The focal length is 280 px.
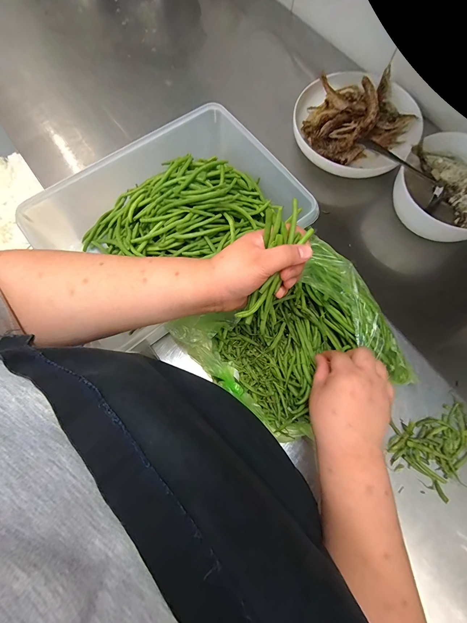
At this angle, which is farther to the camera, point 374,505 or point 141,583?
point 374,505

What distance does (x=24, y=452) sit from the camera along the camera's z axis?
14.3cm

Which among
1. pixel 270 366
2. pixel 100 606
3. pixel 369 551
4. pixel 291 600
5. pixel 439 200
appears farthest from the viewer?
pixel 439 200

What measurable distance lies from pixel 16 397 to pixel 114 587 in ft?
0.36

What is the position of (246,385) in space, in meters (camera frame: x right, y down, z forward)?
(0.018, 0.103, 0.385)

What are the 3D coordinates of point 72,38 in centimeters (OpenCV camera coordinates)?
(-38.3, -64.8, 65.6)

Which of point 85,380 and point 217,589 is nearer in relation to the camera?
point 217,589

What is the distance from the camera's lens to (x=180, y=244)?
0.41 meters

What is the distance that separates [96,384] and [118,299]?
0.12m

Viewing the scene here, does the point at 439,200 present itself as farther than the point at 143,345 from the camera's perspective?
Yes

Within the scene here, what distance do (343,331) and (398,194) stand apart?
0.967 ft

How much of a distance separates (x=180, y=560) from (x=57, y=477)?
0.08m

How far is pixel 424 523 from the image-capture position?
36.7 cm

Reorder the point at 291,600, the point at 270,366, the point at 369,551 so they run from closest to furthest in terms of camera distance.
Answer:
the point at 291,600 < the point at 369,551 < the point at 270,366

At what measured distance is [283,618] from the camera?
141 mm

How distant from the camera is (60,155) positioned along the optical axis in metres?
0.56

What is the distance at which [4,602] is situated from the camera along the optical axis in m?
0.10

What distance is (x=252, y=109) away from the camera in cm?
79.1

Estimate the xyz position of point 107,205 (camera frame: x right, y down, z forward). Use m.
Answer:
(-0.228, -0.192, 0.500)

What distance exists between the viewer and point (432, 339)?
61.3 cm

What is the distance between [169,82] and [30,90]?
11.27 inches

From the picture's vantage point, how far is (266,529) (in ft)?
0.59

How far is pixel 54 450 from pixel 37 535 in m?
0.04
